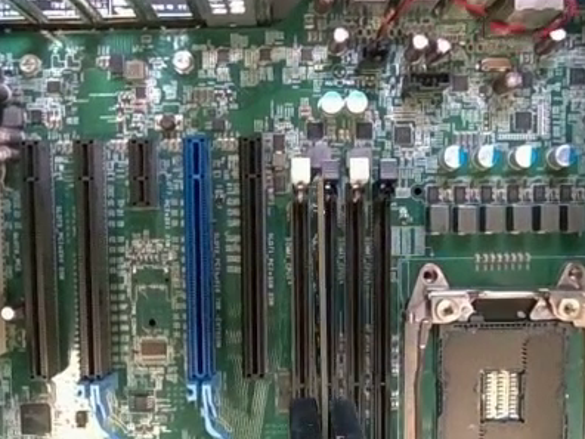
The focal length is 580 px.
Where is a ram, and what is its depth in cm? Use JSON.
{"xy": [325, 283], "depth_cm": 22.0}
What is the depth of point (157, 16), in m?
0.215
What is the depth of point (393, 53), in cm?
22.1
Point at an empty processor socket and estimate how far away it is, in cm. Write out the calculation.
Pixel: (498, 371)
Endpoints: (442, 396), (563, 397)
Apparent size = sqrt((563 - 442)**2 + (397 - 396)**2) = 121 px
Real size ~ 4.8 cm
Depth = focal length * real size / apparent size = 580 * 4.8 / 121 = 23.0 cm
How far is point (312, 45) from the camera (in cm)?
22.1
